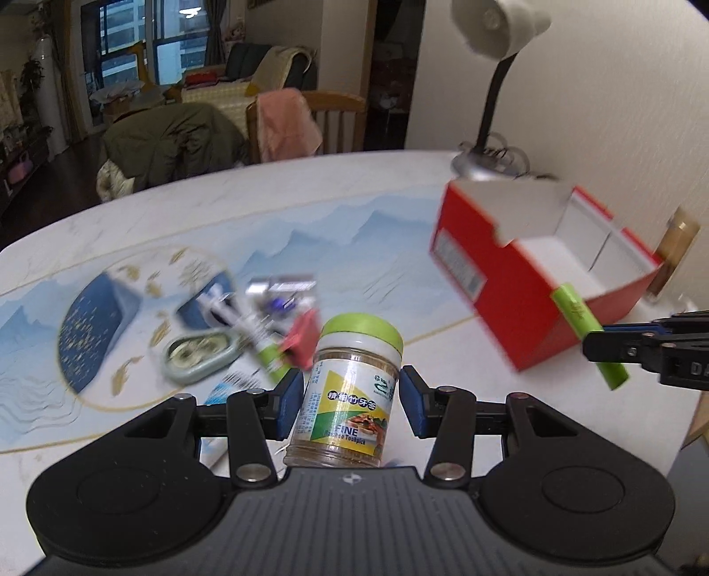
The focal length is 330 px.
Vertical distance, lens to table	10.6 inches
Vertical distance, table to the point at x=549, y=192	3.5 inches
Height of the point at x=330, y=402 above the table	5.8 inches
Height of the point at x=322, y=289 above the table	0.0 inches
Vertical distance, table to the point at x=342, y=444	5.7 inches
